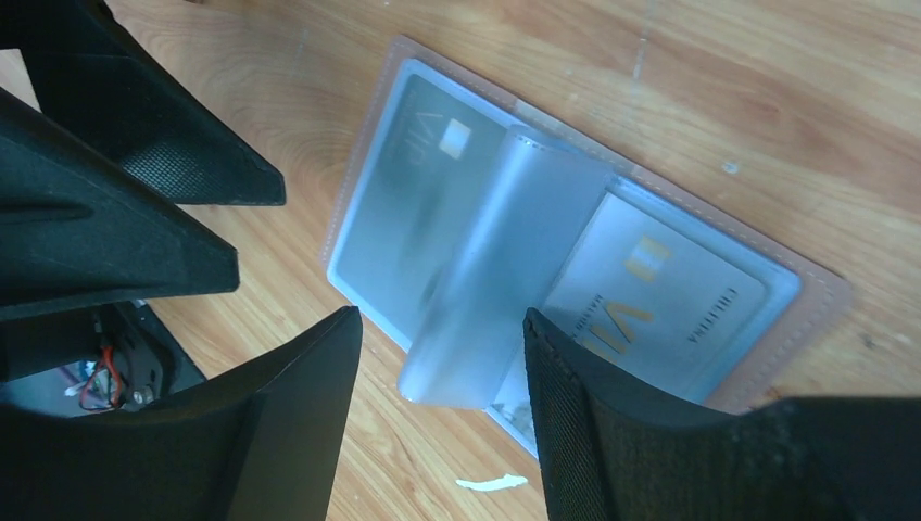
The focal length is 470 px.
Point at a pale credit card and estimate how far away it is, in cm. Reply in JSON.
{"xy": [651, 301], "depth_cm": 12.9}
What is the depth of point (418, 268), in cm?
17.0
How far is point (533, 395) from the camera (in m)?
0.124
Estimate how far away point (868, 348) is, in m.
0.111
